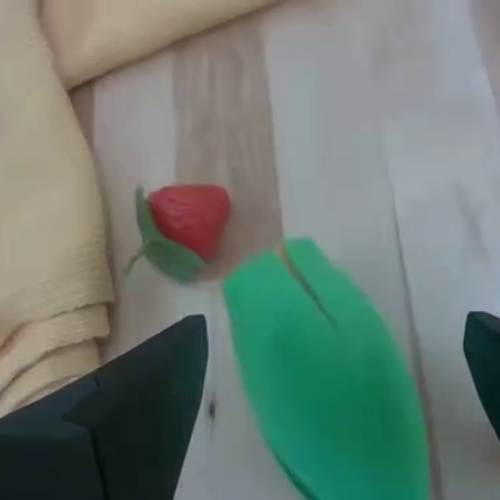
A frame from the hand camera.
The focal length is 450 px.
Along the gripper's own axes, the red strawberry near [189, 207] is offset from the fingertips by 5 cm to the left, 1 cm up and 6 cm forward.
